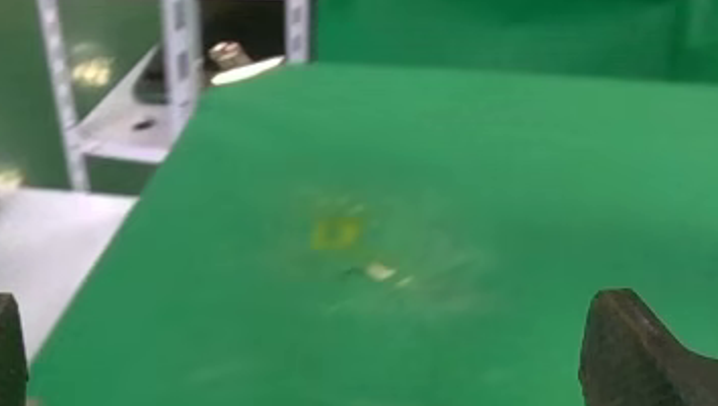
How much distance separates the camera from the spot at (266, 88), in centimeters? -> around 85.5 centimeters
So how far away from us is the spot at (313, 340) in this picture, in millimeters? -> around 546 millimeters
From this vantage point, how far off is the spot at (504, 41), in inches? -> around 54.6 inches
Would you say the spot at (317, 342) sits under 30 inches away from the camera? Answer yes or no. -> yes
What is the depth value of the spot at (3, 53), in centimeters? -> around 281.1 centimeters
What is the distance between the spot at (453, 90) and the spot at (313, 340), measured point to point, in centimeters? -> around 39.0 centimeters
